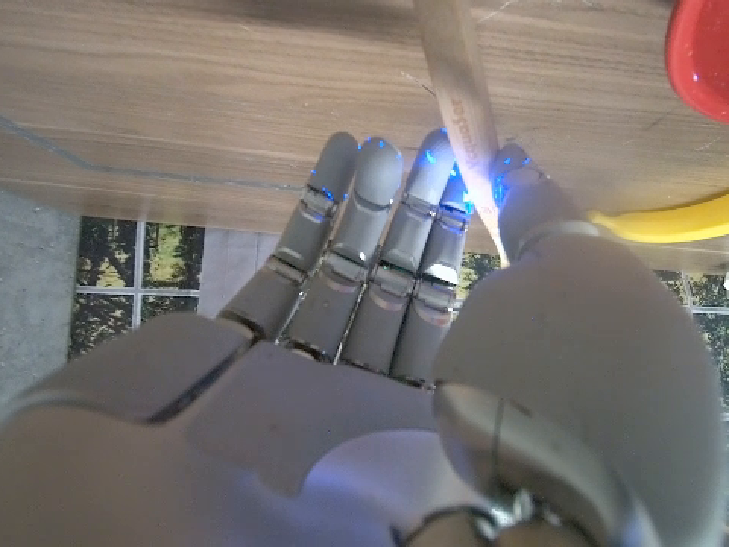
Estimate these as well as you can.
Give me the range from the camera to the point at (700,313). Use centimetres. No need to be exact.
Around 61 cm.
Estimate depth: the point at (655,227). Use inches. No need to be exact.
Around 13 in.
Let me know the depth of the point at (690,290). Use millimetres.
Around 617 mm.
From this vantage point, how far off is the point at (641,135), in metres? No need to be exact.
Around 0.23 m.
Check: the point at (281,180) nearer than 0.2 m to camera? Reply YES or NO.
NO.
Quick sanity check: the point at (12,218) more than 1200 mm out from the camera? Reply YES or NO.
NO.
